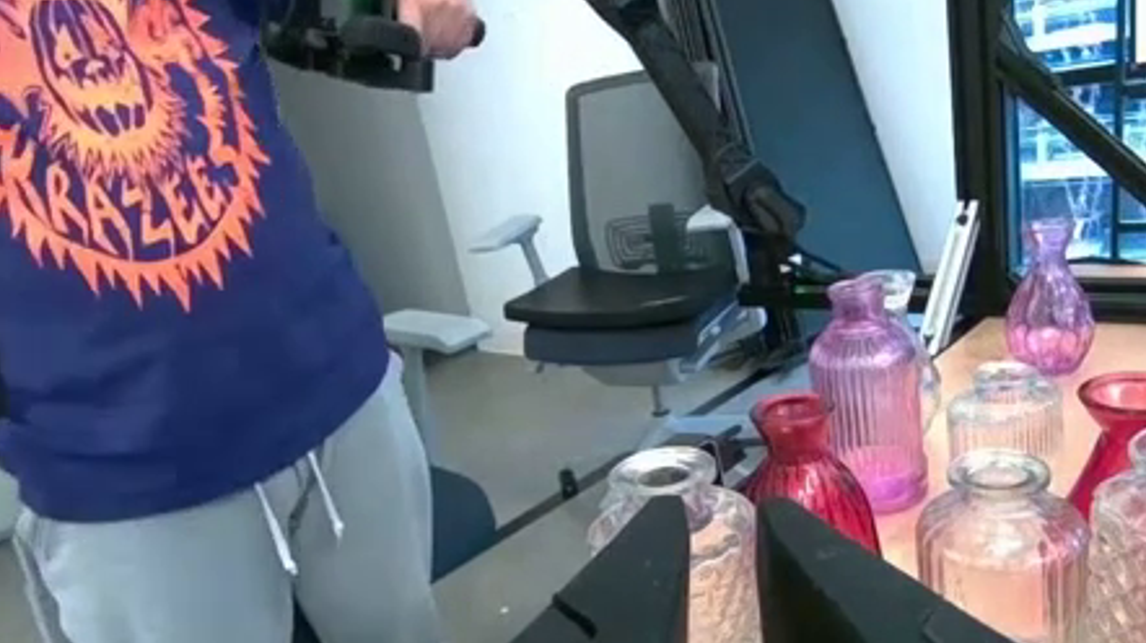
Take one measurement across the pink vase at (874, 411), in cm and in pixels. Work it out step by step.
Real size ≈ 13.1 cm
Endpoints: (843, 284), (899, 508)
Apparent size = √((899 − 843)² + (508 − 284)²) = 231 px
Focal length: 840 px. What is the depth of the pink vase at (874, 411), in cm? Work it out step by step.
Depth = focal length × real size ÷ apparent size = 840 × 13.1 ÷ 231 = 47.6 cm
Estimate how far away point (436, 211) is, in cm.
374.4
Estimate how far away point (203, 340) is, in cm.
58.4
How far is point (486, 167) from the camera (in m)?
3.536
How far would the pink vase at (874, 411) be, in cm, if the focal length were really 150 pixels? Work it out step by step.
Depth = focal length × real size ÷ apparent size = 150 × 13.1 ÷ 231 = 8.5 cm
